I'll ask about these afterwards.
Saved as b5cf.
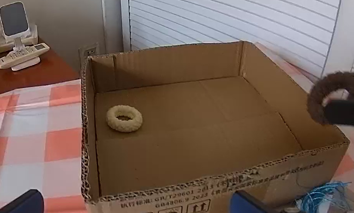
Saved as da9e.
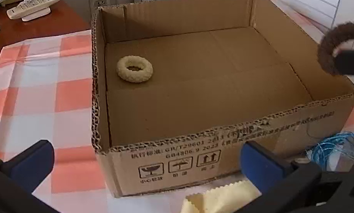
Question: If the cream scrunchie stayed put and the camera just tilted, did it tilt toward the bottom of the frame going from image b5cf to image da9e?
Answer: yes

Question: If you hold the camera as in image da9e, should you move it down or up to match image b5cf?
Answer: up

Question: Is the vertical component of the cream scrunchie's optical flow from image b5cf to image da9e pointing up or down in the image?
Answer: up

